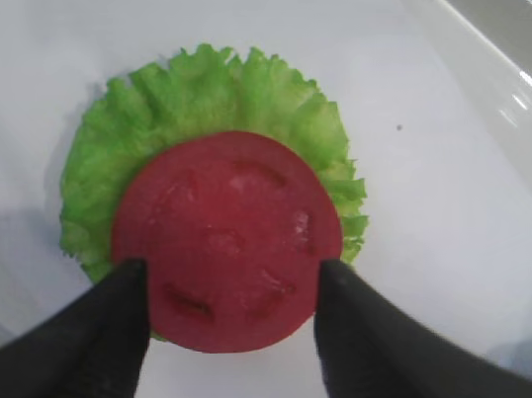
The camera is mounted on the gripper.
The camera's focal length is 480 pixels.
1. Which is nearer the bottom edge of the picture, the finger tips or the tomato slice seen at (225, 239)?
The finger tips
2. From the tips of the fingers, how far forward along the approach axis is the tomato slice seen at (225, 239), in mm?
About 50 millimetres
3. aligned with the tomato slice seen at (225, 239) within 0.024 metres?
Yes
